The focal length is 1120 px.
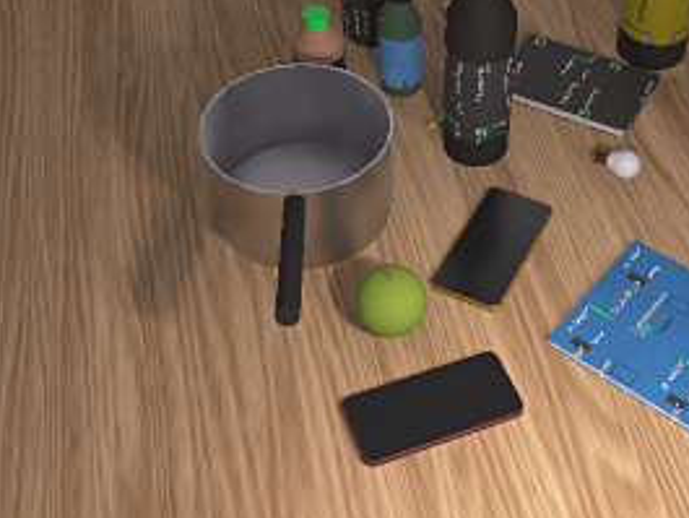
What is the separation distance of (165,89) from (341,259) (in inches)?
14.15

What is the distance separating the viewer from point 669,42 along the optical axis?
4.371 ft

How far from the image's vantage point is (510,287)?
113.9cm

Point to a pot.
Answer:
[297, 149]

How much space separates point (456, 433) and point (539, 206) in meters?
0.299

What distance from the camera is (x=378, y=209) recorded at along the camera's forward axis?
3.843ft

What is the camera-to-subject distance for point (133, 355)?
1.116m

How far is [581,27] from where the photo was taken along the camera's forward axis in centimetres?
142.7

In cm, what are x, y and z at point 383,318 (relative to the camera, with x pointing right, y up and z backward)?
(3.7, -5.6, -107.2)

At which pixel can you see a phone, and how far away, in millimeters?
(430, 407), 1049 millimeters

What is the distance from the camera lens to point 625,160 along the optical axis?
1.220 metres

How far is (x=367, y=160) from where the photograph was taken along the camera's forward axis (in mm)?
1275

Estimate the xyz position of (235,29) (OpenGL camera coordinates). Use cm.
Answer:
(-14.2, 29.8, -145.2)

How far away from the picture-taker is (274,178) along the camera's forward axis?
1262mm
